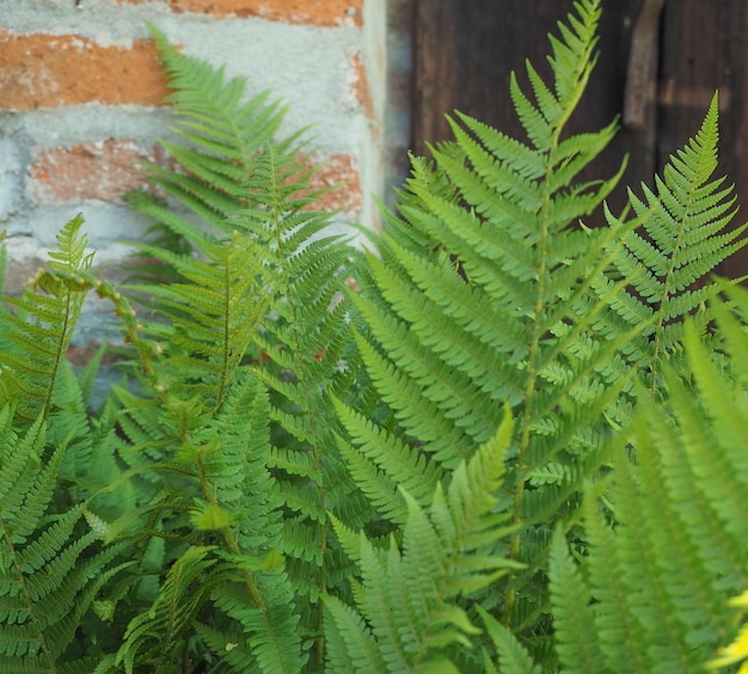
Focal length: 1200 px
Q: Which of the green fern frond at pixel (x=427, y=571) and the fern stem at pixel (x=306, y=409) is at the greater distance from the camera?
A: fern stem
